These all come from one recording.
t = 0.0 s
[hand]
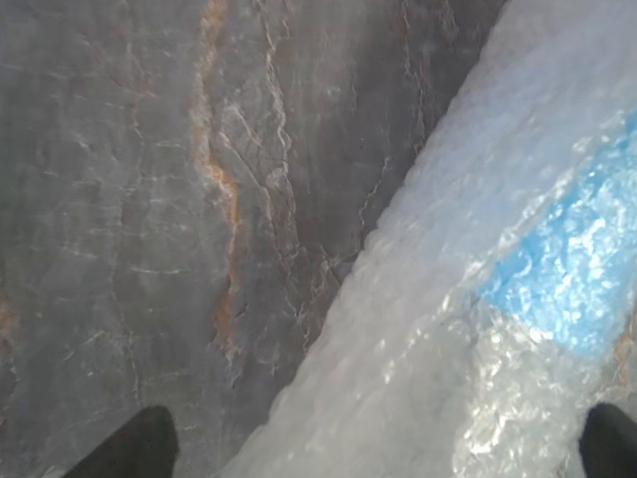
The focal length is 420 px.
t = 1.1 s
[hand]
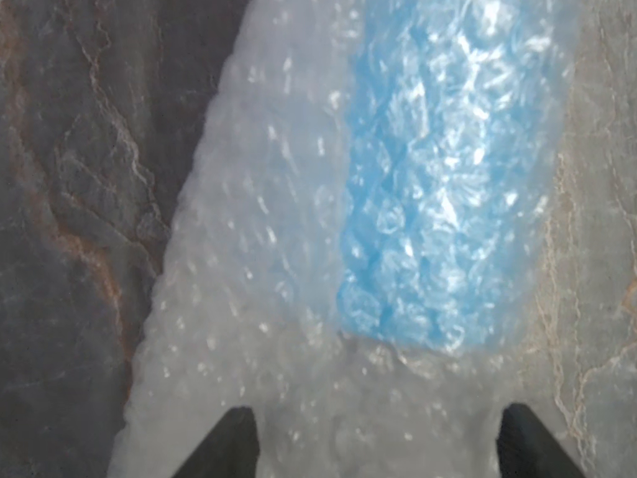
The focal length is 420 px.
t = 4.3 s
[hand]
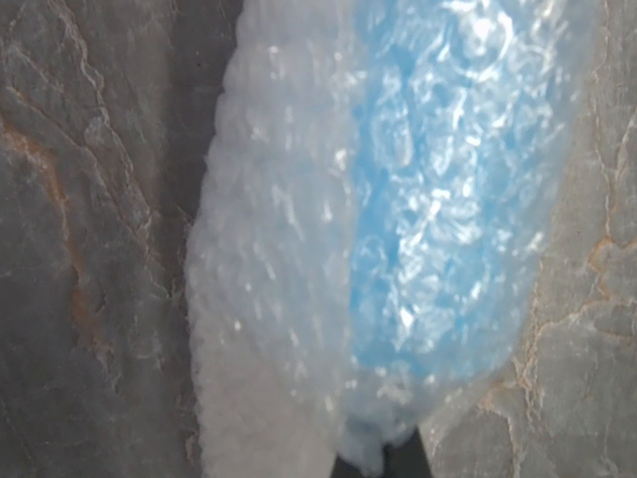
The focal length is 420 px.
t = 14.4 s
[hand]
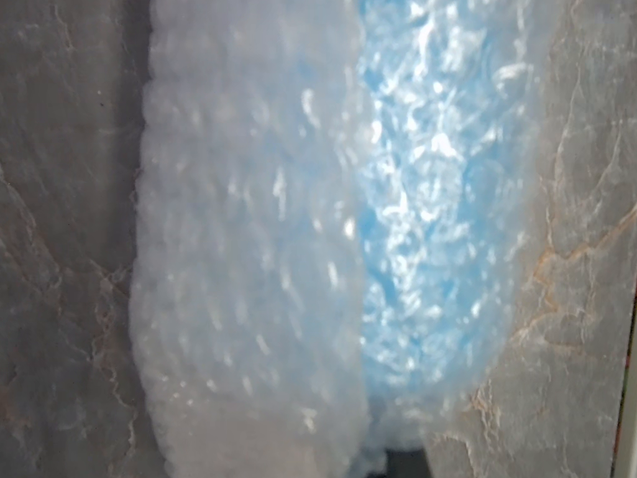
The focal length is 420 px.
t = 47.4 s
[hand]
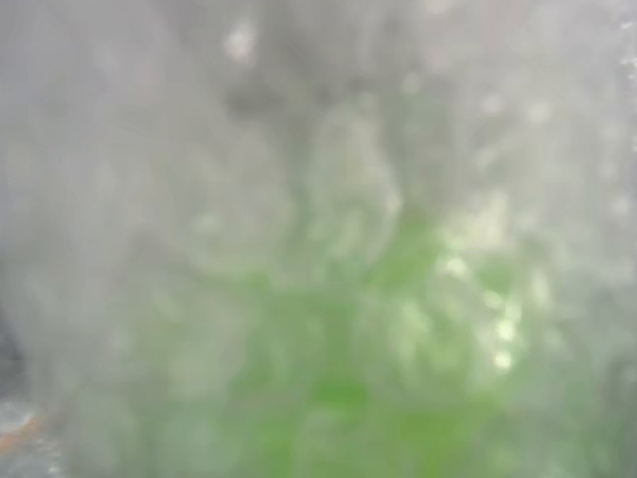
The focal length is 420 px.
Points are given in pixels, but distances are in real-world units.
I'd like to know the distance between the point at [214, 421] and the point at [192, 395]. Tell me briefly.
Straight line: 0.9 cm.
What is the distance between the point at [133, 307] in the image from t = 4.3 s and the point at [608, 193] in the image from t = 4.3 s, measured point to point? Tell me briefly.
The distance is about 19.2 cm.
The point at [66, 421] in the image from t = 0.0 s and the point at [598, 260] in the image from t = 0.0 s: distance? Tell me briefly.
~23.6 cm
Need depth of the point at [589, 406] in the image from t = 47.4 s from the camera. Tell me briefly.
8.8 cm, roughly.
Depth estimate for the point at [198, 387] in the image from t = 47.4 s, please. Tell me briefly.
About 9.4 cm from the camera.
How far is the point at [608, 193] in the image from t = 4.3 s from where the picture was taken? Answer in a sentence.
The camera is 15.2 cm from the point at [608, 193] in the image from t = 4.3 s.
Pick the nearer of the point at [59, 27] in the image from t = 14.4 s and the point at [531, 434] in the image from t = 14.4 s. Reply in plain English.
Should be the point at [59, 27] in the image from t = 14.4 s.
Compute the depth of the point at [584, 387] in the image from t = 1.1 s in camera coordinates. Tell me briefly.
Approximately 17.1 cm.
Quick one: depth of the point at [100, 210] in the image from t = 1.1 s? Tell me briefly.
Maybe 17.1 cm.
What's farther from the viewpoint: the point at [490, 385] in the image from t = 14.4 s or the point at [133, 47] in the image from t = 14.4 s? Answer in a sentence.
The point at [490, 385] in the image from t = 14.4 s is farther.
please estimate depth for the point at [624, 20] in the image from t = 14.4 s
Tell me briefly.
Looks like 13.8 cm.
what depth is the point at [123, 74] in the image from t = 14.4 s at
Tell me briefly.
Looks like 14.3 cm.
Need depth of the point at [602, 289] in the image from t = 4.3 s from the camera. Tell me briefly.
16.1 cm or so.
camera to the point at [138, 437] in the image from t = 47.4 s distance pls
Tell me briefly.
I'd say 9.8 cm.
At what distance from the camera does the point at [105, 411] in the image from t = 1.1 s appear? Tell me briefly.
That's 18.1 cm.
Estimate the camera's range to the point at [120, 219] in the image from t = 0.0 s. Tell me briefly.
That's 21.1 cm.
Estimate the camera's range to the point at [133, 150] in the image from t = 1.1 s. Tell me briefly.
About 16.7 cm.
